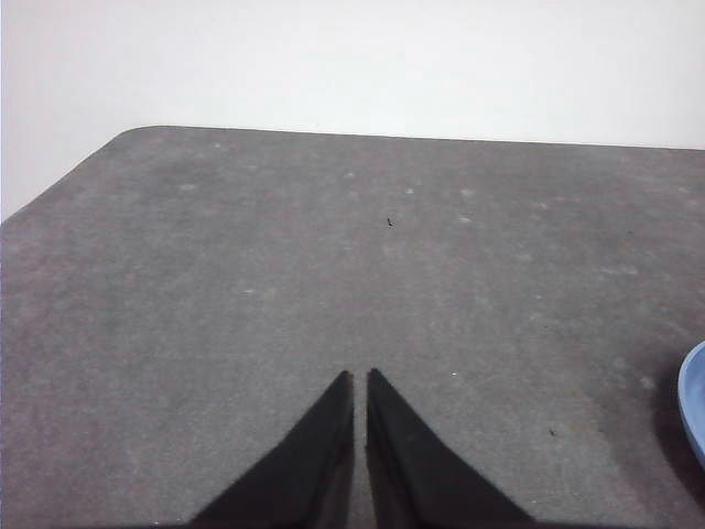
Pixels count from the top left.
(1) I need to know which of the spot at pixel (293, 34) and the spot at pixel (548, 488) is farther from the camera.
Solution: the spot at pixel (293, 34)
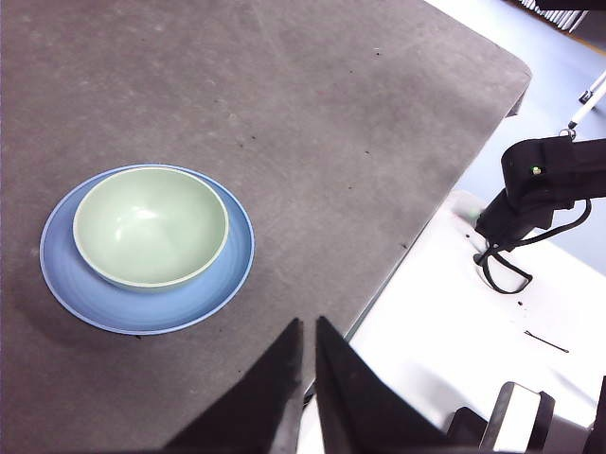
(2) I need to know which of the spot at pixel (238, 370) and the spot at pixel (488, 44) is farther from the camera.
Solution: the spot at pixel (488, 44)
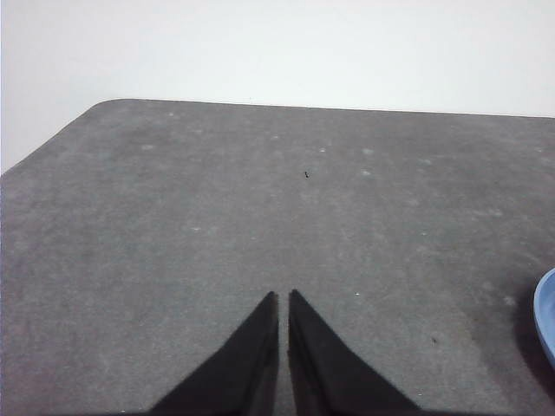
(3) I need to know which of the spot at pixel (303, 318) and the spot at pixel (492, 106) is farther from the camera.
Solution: the spot at pixel (492, 106)
